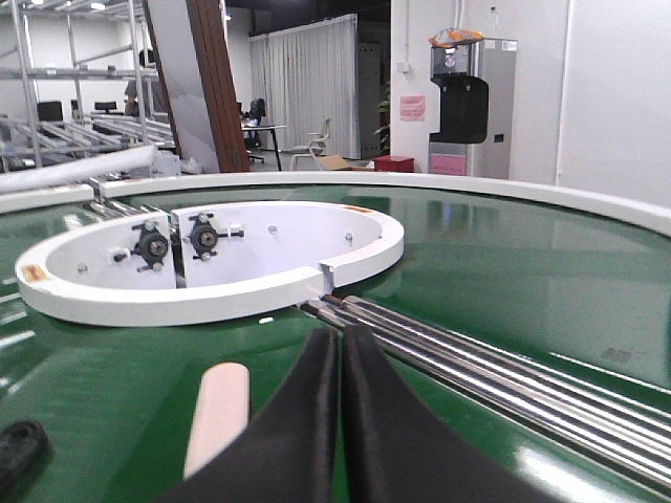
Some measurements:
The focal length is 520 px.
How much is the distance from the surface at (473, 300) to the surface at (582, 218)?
About 22.7 in apart.

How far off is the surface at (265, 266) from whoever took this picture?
Looks like 46.5 in.

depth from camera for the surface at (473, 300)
Around 27.7 in.

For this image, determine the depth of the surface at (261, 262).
It's 46.5 in away.

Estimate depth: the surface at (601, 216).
45.4 in or so.

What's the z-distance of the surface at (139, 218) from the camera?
Depth: 41.8 in.

